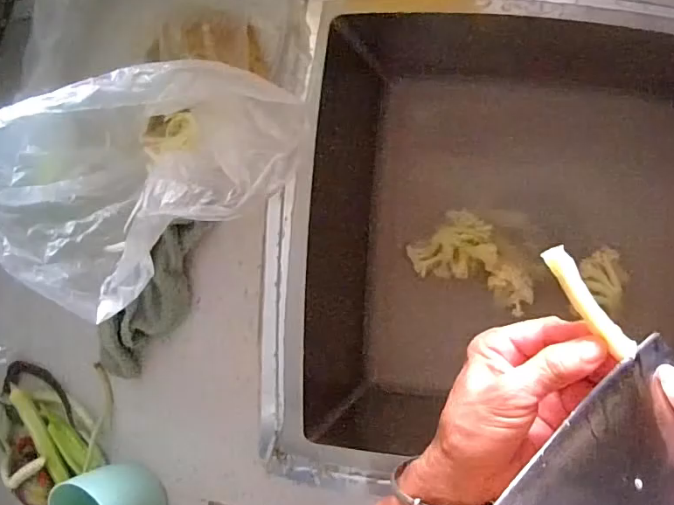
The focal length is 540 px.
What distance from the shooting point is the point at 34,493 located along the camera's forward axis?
0.52 meters

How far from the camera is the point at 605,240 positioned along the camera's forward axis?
50.9 cm

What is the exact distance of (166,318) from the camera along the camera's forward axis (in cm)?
46.9

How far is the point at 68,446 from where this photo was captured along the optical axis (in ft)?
1.74

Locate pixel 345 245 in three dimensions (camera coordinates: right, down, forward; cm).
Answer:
(0.9, -0.8, 58.2)

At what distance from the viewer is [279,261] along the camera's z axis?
0.45m

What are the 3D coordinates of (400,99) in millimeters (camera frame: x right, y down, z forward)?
(63, -166, 569)

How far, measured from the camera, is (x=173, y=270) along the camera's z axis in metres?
0.46

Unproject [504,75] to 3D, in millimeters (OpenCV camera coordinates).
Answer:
(166, -189, 527)

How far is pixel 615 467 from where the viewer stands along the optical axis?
0.18m

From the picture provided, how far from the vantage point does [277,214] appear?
449 mm

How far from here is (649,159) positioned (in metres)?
0.48
